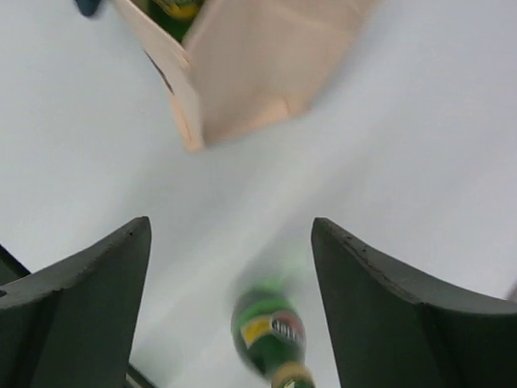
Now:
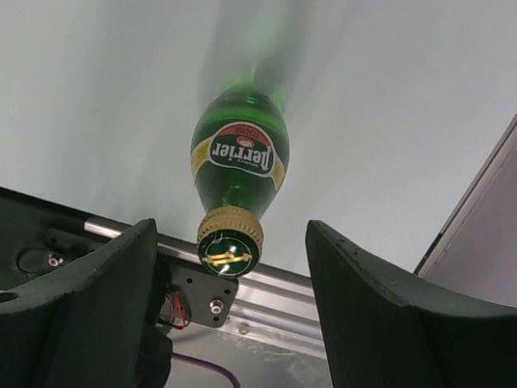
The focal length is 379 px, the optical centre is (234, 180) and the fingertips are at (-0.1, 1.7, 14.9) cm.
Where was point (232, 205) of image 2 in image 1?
[290, 360]
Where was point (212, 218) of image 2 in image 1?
[281, 370]
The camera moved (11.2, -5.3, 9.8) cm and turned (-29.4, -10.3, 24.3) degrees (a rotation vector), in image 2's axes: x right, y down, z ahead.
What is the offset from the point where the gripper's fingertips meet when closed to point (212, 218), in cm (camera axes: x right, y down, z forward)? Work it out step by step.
Same point in image 1: (281, 370)
Lens distortion: small
With the camera's turn undone = (281, 370) rotated by (29.4, 10.3, -24.3) degrees = (376, 122)
Shift in x = 376 − 212 = 164 px
Pixels from centre = 376 − 234 = 142 px
Depth = (focal length × move right − pixels from centre × move ahead) ÷ shift = (379 × 11.2 − 142 × 9.8) ÷ 164 = (4244.8 − 1391.6) ÷ 164 = 2853.2 ÷ 164 = 17.4 cm
Right of the camera = (x − centre x) × depth ÷ focal length = (212 − 234) × 17.4 ÷ 379 = -1.0 cm
Down from the camera = (y − centre y) × depth ÷ focal length = (218 − 180) × 17.4 ÷ 379 = 1.7 cm
Offset = (right, down, depth) − fingertips = (-1.0, 1.7, 17.4) − (-0.1, 1.7, 14.9) = (-0.9, 0.0, 2.5) cm
Would the fingertips close on that exact spot? no
